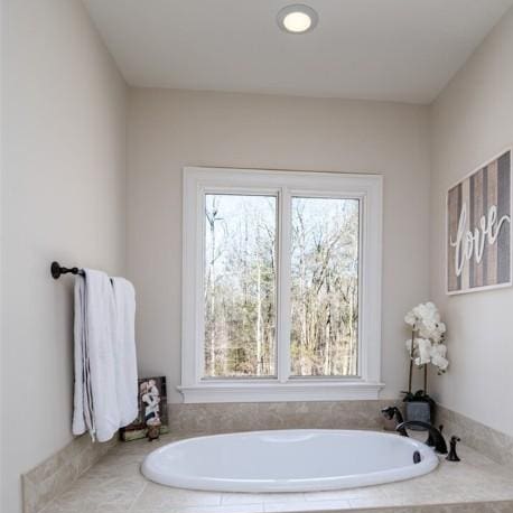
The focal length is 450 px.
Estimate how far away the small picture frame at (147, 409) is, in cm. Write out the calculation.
Edge pixels: (148, 378), (148, 440)
True size ≈ 35.7 cm
Size in the image = 440 - 378 = 62 px
Depth = focal length · true size / size in the image = 450 · 35.7 / 62 = 259.1 cm
